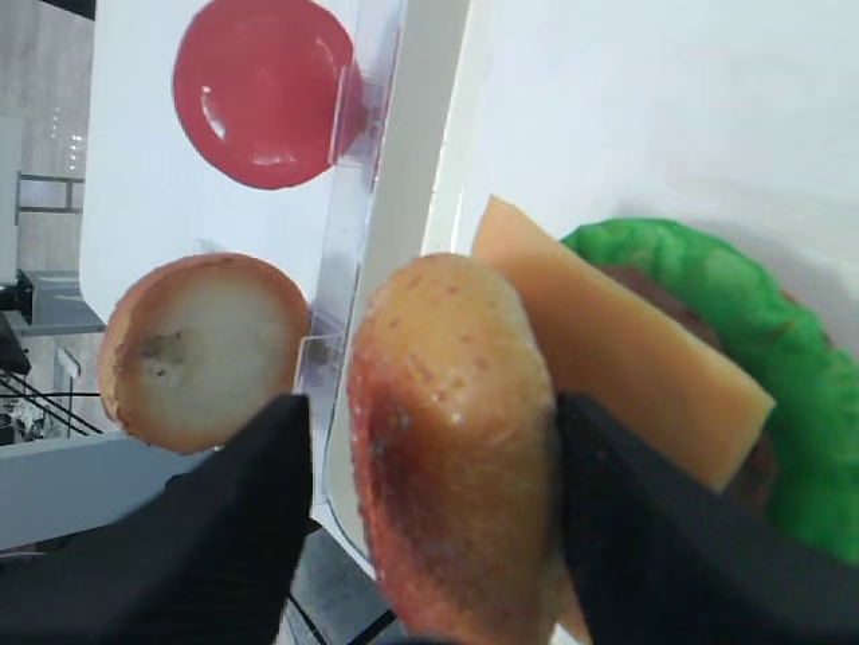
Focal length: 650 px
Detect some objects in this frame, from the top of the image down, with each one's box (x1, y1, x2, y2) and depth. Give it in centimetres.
red tomato slice: [173, 0, 366, 189], 26.3 cm
white tray: [448, 0, 859, 357], 18.3 cm
orange cheese slice: [472, 198, 773, 490], 15.2 cm
green lettuce: [562, 219, 859, 563], 14.6 cm
brown meat patty: [597, 265, 777, 515], 14.2 cm

